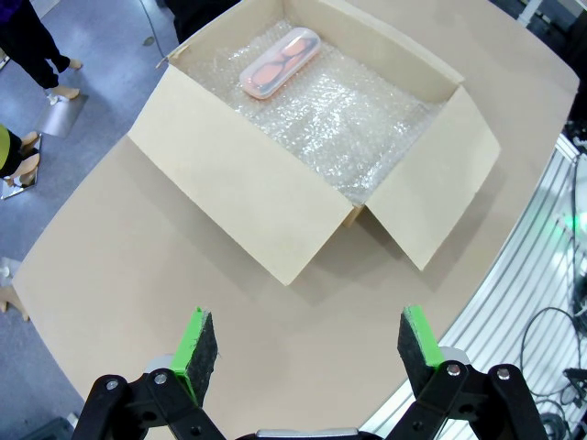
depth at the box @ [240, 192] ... 41 centimetres
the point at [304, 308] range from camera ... 44 centimetres
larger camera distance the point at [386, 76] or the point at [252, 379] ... The point at [386, 76]
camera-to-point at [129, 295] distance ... 46 centimetres
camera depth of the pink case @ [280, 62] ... 50 centimetres
